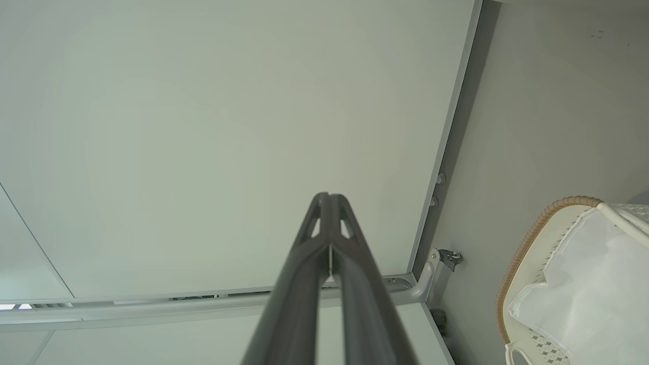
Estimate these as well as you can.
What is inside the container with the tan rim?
A white bag or liner is inside the container.

What distance separates the basket near (x=521, y=253) from the camera, in centimetres? Tell me briefly.
Looks like 42.7 centimetres.

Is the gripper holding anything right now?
No, its fingers are closed together and nothing is visible between them.

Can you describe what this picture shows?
A grey gripper points toward large plain white panels with a pale rail or tube along them, and a cream container with a tan rim sits at the right against a grey surface.

